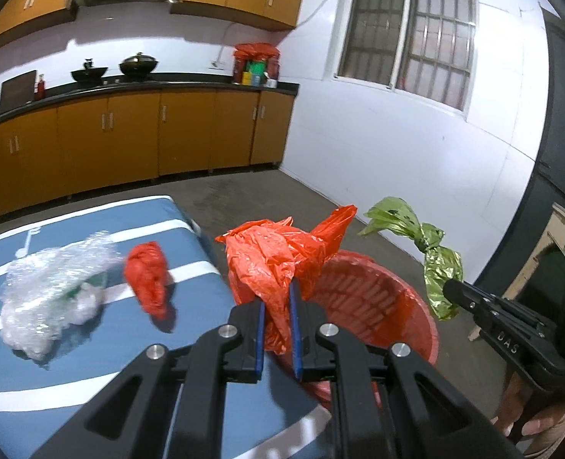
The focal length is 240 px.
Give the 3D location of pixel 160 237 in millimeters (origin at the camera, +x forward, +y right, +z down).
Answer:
(373, -213, 14)

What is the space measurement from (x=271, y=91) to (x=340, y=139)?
27.66 inches

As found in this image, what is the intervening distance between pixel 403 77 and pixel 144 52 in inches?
81.64

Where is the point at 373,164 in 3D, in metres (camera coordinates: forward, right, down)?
(1.485, 0.623, -0.444)

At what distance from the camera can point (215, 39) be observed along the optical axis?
158.8 centimetres

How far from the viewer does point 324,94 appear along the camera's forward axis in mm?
1642

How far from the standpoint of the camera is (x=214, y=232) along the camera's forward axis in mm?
1247

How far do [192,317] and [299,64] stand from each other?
7.143 feet

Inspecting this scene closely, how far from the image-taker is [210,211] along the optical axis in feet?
4.628

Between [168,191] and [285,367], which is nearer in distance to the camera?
[285,367]

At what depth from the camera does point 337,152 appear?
66.84 inches

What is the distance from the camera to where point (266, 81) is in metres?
1.862

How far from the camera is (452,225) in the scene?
1128 millimetres

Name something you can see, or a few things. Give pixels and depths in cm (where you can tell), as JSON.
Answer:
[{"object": "red bin", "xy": [394, 304], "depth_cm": 39.2}, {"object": "barred window", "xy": [405, 36]}, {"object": "crumpled orange plastic bag", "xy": [275, 258], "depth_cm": 12.1}, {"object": "blue striped table", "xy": [88, 361]}, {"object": "green bag", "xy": [432, 254], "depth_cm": 19.4}]

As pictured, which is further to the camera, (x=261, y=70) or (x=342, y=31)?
(x=261, y=70)

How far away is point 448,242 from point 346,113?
3.714 feet

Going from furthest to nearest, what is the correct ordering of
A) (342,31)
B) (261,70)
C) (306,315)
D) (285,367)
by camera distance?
(261,70) → (342,31) → (285,367) → (306,315)

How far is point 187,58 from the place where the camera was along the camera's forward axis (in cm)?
156.3
